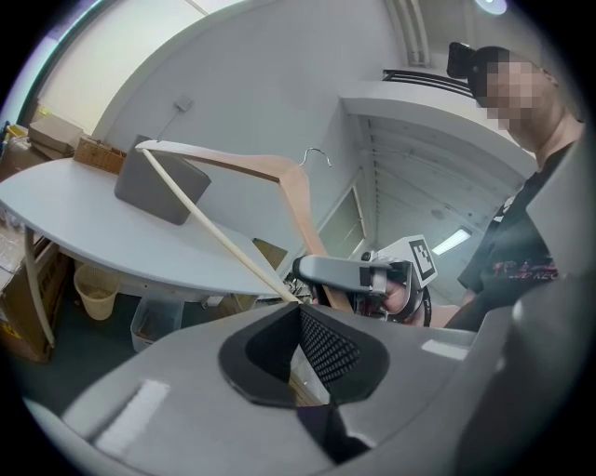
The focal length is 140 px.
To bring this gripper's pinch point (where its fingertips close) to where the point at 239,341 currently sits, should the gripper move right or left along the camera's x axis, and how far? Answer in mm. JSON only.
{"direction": "left", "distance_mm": 35}

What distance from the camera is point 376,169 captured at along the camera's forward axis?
2.216 m

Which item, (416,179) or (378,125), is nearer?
(378,125)

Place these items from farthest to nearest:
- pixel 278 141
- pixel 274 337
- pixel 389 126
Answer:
pixel 389 126, pixel 278 141, pixel 274 337

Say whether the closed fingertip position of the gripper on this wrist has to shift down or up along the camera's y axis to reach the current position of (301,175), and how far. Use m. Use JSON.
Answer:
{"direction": "up", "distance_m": 0.138}

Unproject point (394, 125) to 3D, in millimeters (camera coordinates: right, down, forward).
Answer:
(1182, -1360, 1264)

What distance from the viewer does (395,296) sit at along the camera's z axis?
13.4 cm

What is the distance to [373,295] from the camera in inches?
5.45

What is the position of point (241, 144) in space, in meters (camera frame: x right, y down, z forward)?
(-0.408, -0.661, 0.868)

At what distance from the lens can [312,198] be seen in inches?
67.79

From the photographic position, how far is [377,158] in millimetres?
1984

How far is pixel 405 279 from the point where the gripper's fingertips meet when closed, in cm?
11.4

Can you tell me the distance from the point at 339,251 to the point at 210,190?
3634 millimetres

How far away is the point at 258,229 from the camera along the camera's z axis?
1.393 m

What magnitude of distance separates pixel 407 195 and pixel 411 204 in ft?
0.722

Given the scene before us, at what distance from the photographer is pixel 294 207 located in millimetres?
168

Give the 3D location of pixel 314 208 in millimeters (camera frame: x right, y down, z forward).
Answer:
(213, -367, 1857)

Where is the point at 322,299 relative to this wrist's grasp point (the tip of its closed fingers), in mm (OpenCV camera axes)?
(20, 22, 45)

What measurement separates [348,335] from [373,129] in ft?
7.665

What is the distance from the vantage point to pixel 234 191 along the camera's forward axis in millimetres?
1028

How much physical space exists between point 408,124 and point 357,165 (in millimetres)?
983

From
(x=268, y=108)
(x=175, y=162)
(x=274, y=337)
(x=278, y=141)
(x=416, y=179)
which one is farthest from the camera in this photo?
(x=416, y=179)

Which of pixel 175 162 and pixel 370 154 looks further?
pixel 370 154

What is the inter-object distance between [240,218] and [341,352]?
127.7cm

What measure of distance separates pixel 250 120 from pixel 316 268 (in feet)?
3.742

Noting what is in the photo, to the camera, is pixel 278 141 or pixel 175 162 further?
pixel 278 141

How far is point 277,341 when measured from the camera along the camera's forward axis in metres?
0.078
